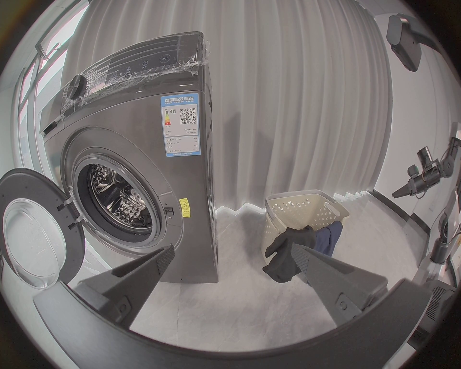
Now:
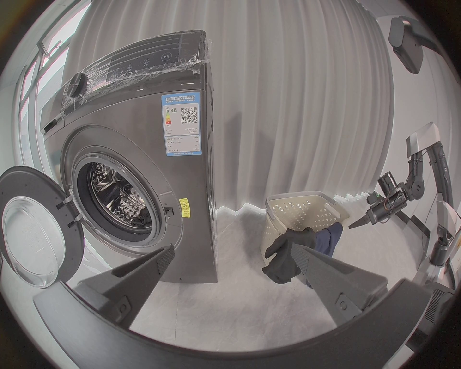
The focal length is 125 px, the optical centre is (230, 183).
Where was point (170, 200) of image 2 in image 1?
[170, 201]
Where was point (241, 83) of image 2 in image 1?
[239, 83]
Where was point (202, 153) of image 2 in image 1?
[201, 153]
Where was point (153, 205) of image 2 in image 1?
[153, 205]
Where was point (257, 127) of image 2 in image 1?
[256, 127]
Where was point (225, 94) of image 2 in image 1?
[224, 94]
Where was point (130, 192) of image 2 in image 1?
[130, 193]
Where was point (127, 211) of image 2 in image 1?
[128, 212]
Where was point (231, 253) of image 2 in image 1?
[231, 252]
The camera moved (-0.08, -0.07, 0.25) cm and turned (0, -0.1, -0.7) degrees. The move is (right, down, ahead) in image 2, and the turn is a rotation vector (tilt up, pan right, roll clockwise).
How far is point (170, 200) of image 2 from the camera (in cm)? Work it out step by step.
Same point in image 1: (170, 201)
Lens distortion: small
Without the rotation = (170, 201) rotated by (0, 0.1, 0.7) degrees = (170, 200)
Disparity in x = 170 − 170 = 0 px, too small to triangulate
Depth by eye ≈ 26.7 cm
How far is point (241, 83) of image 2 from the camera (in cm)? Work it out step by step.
Same point in image 1: (239, 83)
Lens distortion: too large to triangulate
Depth by eye ≈ 57.1 cm
